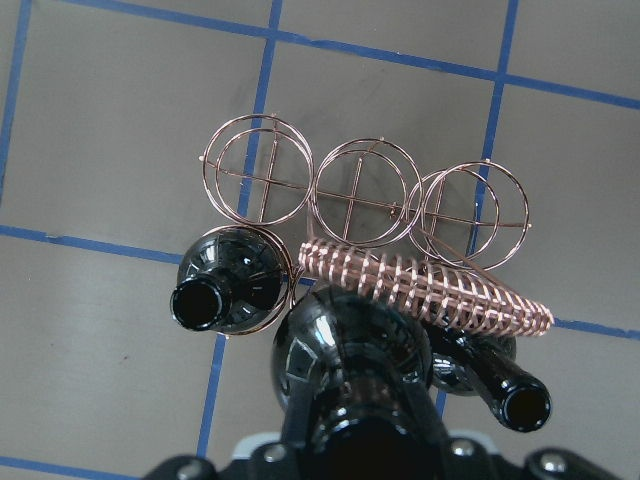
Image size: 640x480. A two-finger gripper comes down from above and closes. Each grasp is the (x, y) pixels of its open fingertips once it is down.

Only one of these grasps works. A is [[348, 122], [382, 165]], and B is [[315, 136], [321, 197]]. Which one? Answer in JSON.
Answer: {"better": "A", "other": "blocked"}

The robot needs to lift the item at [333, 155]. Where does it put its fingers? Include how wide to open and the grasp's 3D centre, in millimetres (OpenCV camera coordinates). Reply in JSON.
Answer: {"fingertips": [[335, 136], [349, 167]], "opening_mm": 33, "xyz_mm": [16, -85, 460]}

